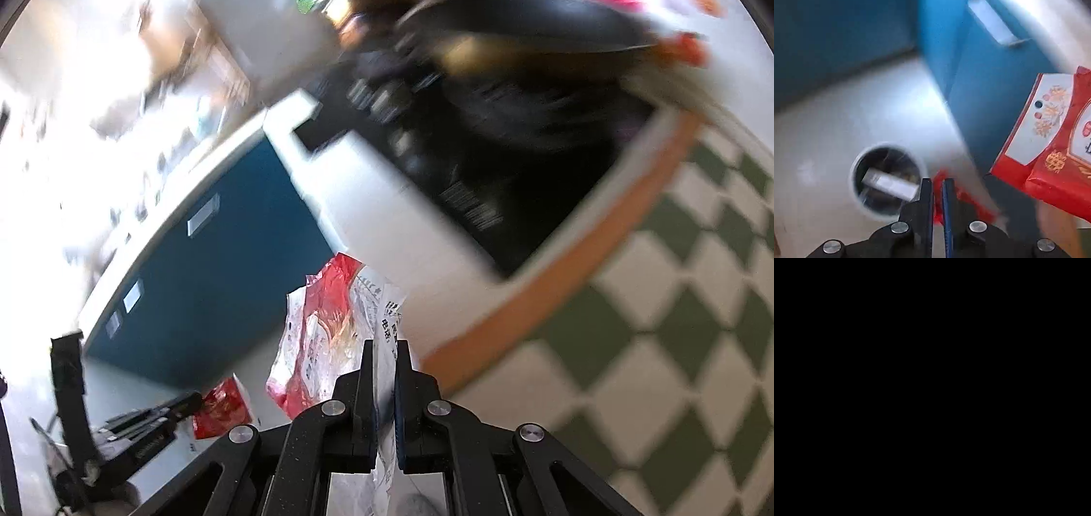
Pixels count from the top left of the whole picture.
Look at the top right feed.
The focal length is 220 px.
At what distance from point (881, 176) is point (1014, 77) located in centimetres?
50.5

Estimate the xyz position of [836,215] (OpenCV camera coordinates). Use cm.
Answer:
(-41.5, 37.3, 82.0)

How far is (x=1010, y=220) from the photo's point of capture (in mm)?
661

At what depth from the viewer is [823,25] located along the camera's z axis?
2.063ft

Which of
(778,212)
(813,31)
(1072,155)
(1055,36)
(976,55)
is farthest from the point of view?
(778,212)

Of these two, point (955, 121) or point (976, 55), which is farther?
point (955, 121)

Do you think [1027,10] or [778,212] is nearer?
[1027,10]

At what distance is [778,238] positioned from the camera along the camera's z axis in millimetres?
746

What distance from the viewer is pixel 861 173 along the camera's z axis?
688 mm

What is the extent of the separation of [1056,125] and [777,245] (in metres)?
1.16

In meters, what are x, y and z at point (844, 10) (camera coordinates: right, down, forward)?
(-0.304, -0.407, 0.621)

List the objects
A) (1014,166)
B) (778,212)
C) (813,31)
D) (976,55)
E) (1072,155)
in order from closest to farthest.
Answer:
(1072,155), (1014,166), (976,55), (813,31), (778,212)

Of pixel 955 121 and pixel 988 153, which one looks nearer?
pixel 988 153

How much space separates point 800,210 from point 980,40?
983 millimetres

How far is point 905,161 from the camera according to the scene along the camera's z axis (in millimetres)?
747

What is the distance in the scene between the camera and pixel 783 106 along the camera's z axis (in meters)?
0.91

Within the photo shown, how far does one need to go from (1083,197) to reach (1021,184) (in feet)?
0.21

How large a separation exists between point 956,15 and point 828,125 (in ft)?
2.50

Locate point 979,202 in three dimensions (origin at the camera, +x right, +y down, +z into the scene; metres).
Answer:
(0.203, 0.315, 0.873)

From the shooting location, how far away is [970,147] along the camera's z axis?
795mm

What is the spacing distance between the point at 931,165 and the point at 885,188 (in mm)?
295

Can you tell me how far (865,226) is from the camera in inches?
32.17

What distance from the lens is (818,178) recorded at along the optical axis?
2.827ft
